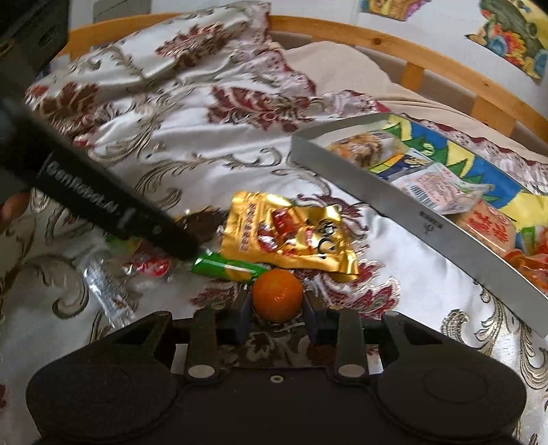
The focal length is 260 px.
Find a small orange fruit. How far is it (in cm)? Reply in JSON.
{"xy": [276, 292], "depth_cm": 13.6}
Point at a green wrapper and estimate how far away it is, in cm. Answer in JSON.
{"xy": [210, 265], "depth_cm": 17.2}
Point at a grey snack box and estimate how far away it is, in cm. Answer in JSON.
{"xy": [428, 226], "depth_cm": 19.3}
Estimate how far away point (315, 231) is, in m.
0.193
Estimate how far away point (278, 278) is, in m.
0.142
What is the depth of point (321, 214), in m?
0.205
